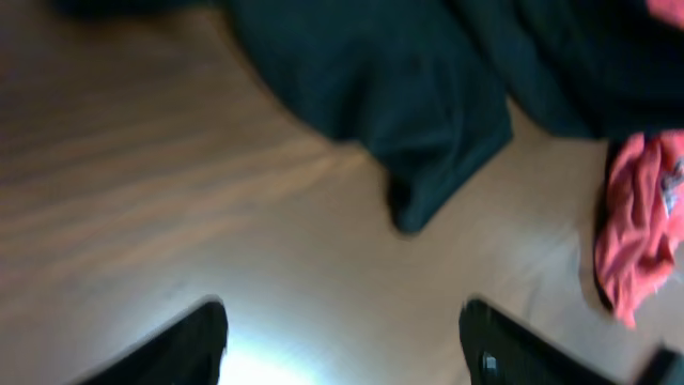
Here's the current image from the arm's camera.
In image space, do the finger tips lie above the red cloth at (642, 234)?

no

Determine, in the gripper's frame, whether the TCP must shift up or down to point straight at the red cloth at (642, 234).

down

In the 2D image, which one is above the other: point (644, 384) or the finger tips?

the finger tips

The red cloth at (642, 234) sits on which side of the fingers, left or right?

right

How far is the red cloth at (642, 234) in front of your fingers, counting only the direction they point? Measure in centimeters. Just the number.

22.8

